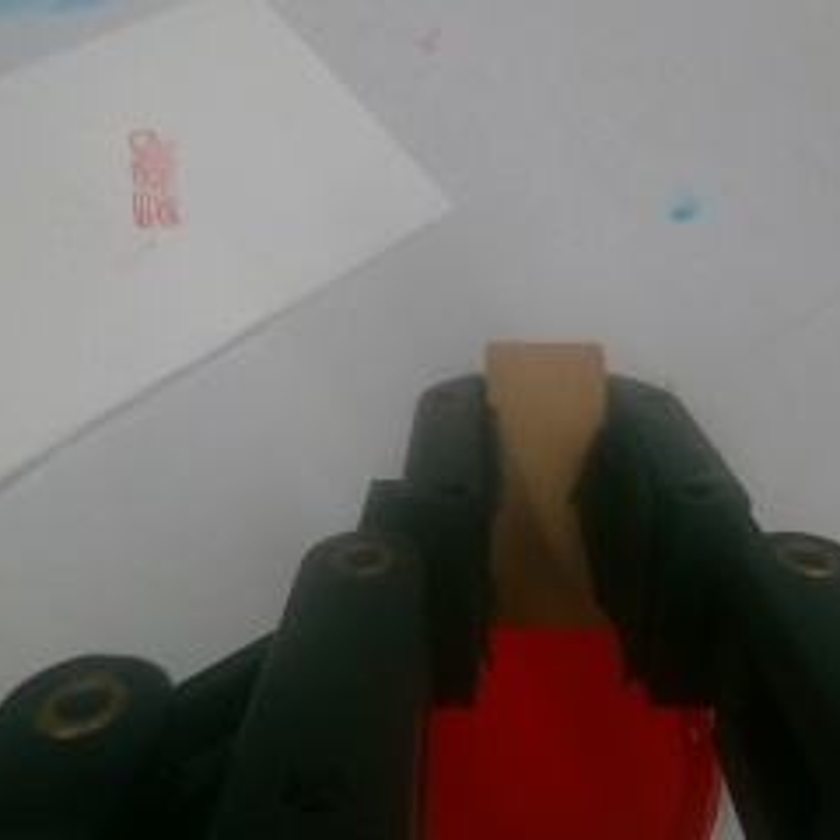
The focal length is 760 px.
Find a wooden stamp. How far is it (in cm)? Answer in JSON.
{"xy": [540, 474], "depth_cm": 9.7}
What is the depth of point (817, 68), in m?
0.259
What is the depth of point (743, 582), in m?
0.071
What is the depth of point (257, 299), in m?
0.194
